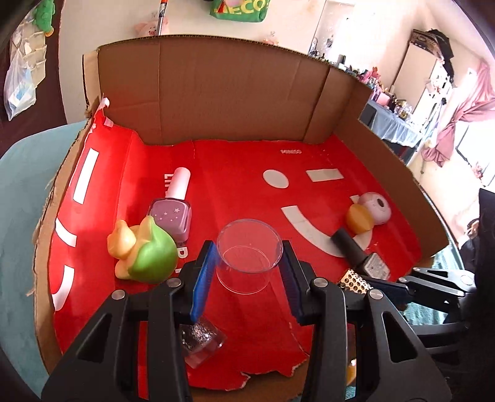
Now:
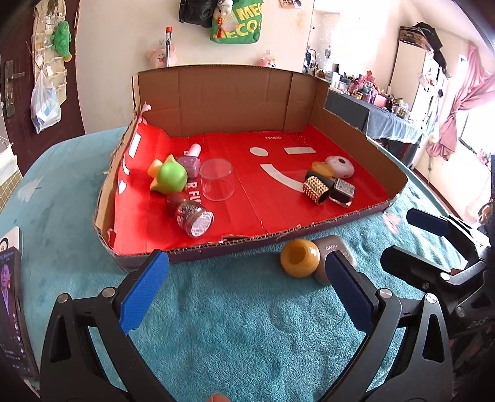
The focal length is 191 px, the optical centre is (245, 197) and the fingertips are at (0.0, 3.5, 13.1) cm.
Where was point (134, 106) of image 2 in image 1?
[87, 104]
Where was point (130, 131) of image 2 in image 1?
[75, 152]
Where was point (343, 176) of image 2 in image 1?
[379, 223]
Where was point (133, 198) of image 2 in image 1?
[90, 298]
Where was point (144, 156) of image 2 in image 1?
[103, 192]
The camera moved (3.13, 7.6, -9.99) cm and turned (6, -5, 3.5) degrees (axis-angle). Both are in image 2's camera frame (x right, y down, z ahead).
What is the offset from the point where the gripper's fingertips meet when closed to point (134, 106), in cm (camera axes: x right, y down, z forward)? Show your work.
Match in image 1: (87, 104)
Lens distortion: too large to triangulate
Estimated depth ≈ 23.6 cm
Right of the camera ≈ -17.2 cm
Down from the camera ≈ -14.1 cm
Offset = (right, down, depth) − fingertips = (-17.2, -14.1, 23.6) − (0.0, 3.5, 13.1) = (-17.2, -17.6, 10.5) cm
Between the fingers? no
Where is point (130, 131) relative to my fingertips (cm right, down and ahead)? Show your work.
Match in image 1: (75, 152)
Lens distortion: too large to triangulate
Estimated depth ≈ 21.0 cm
Right of the camera ≈ -15.3 cm
Down from the camera ≈ -8.8 cm
Offset = (right, down, depth) − fingertips = (-15.3, -8.8, 21.0) − (0.0, 3.5, 13.1) = (-15.3, -12.3, 7.9) cm
Between the fingers? no
